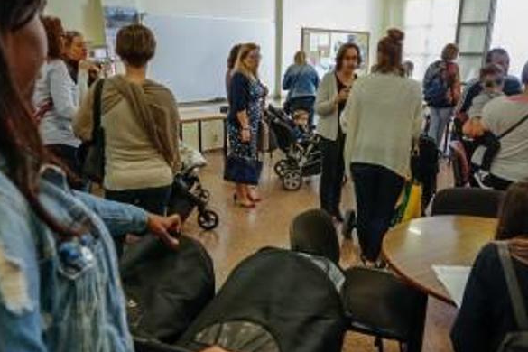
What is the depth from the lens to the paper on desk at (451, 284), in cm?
158.1
